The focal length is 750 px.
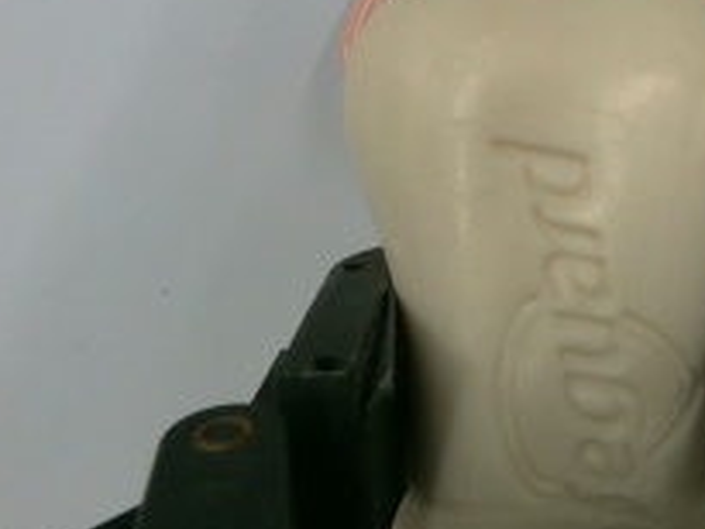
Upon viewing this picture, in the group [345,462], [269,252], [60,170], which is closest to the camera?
[345,462]

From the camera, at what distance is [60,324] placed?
232 millimetres

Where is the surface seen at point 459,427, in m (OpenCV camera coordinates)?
(0.012, 0.018, 0.084)

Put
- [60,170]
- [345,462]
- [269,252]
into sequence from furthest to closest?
[60,170], [269,252], [345,462]

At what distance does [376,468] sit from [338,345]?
0.52 inches

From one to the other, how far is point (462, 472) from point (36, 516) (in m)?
0.179

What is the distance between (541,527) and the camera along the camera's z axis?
81mm

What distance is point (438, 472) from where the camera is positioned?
0.283 feet

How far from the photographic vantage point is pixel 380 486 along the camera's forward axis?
3.11 inches

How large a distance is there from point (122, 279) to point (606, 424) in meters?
0.175

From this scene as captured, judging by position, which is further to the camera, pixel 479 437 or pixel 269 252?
pixel 269 252

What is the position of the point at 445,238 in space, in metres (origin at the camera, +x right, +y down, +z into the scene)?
(0.010, -0.003, 0.080)

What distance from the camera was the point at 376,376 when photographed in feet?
0.267

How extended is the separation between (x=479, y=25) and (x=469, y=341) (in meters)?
0.034

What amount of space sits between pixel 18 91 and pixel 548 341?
216 mm

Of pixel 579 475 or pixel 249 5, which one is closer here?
pixel 579 475

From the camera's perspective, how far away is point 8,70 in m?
0.250

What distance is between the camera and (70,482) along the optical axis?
0.735ft

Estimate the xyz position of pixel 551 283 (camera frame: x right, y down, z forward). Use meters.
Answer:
(0.021, 0.002, 0.077)

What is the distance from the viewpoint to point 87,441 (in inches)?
8.81

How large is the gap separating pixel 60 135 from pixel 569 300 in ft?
0.656

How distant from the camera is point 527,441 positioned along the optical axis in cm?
8.0

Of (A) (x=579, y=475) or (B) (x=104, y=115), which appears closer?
(A) (x=579, y=475)
